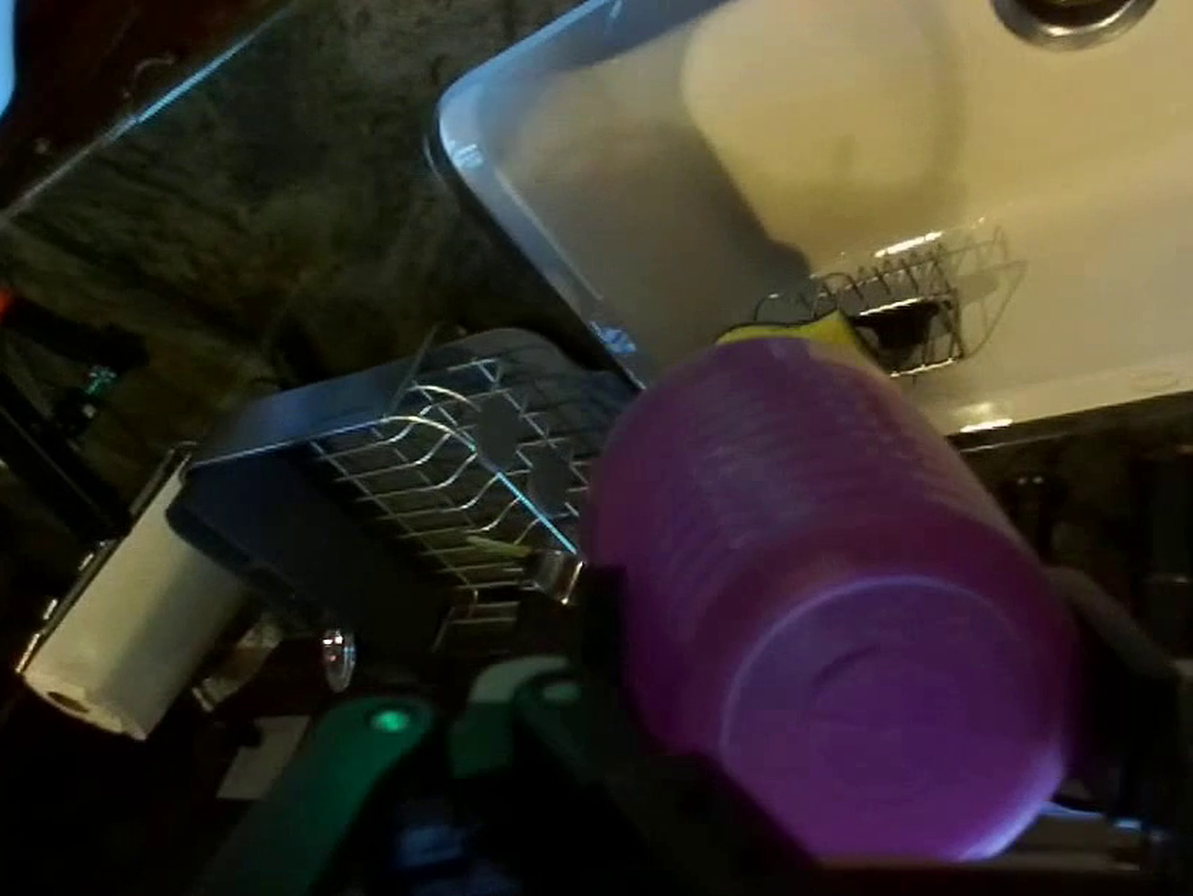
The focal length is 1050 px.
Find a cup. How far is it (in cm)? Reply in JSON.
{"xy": [798, 473], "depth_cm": 14.7}
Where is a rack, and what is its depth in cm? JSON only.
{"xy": [326, 414], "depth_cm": 84.5}
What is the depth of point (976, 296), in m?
0.842
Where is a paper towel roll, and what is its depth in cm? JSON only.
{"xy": [132, 616], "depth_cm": 107.5}
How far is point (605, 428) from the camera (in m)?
0.826
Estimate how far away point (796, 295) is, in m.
0.903
